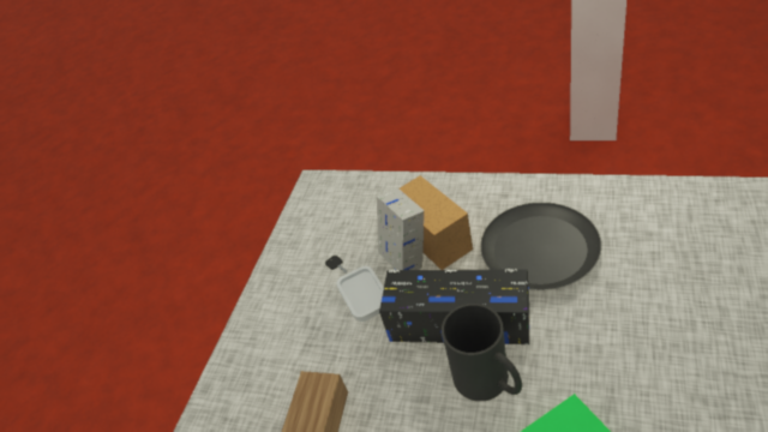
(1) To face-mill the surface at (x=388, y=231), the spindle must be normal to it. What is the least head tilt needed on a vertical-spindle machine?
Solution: About 77°
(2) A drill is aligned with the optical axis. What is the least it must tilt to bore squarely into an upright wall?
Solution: About 44°
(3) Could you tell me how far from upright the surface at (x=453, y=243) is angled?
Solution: About 0°
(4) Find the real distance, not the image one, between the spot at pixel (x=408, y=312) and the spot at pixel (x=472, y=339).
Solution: About 9 cm
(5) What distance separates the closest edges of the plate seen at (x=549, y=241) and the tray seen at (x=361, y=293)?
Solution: About 16 cm
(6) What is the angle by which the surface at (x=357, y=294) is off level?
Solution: About 0°
